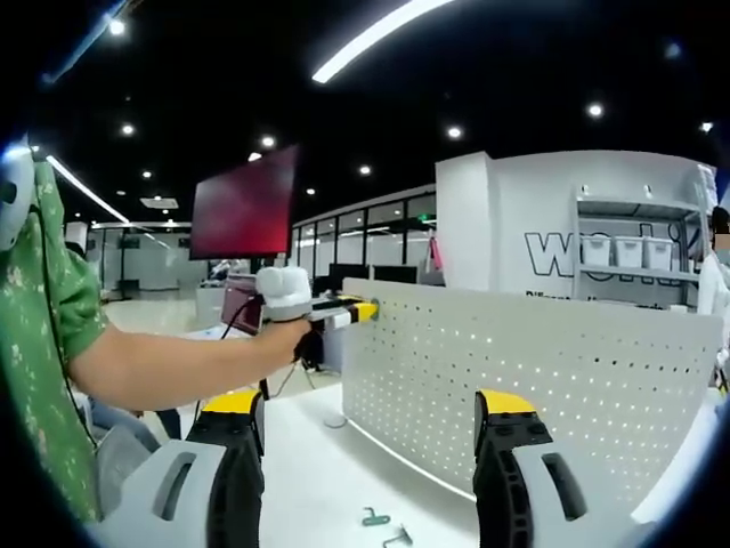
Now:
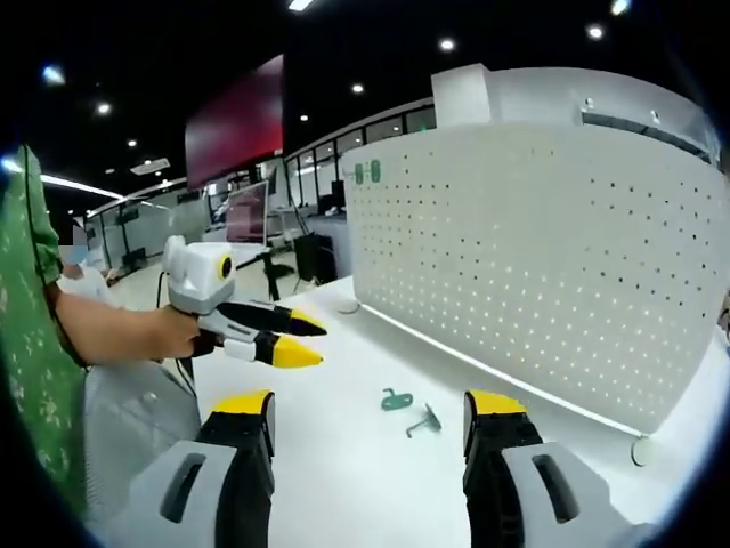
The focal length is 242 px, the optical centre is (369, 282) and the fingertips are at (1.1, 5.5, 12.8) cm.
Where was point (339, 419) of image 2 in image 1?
[322, 528]
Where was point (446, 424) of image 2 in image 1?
[417, 541]
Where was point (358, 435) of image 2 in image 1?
[339, 543]
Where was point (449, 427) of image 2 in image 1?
[420, 543]
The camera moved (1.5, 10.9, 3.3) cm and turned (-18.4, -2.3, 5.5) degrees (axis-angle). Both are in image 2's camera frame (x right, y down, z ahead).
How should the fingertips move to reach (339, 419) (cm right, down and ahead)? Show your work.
Match in image 1: (322, 528)
Lens distortion: too large to triangulate
Depth ≈ 29.1 cm
Right of the camera ≈ -4.1 cm
Down from the camera ≈ 18.8 cm
Offset = (right, down, depth) - fingertips = (-4.1, 18.8, 29.1) - (1.1, 5.5, 12.8) = (-5.2, 13.3, 16.3) cm
Is that point where the fingertips would close? no
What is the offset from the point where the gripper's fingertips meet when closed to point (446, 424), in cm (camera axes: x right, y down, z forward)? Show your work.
Match in image 1: (417, 541)
Lens distortion: too large to triangulate
Depth ≈ 26.6 cm
Right of the camera ≈ 10.2 cm
Down from the camera ≈ 18.7 cm
Offset = (right, down, depth) - fingertips = (10.2, 18.7, 26.6) - (1.1, 5.5, 12.8) = (9.1, 13.2, 13.8) cm
Is that point where the fingertips would close? no
